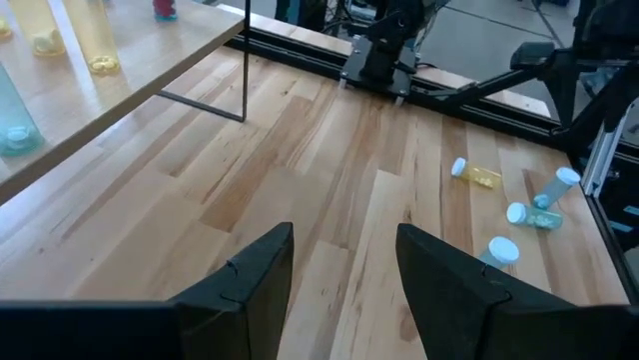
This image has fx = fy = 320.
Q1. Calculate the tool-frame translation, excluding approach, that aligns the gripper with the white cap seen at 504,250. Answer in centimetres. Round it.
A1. 16cm right / 11cm down

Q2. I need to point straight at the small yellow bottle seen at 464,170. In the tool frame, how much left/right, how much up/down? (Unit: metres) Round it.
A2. 0.19m right / 0.09m down

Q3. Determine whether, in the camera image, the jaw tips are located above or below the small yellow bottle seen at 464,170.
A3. Below

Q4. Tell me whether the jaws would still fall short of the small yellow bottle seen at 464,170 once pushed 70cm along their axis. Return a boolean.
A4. False

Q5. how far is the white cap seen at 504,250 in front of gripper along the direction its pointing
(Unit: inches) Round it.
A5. About 7in

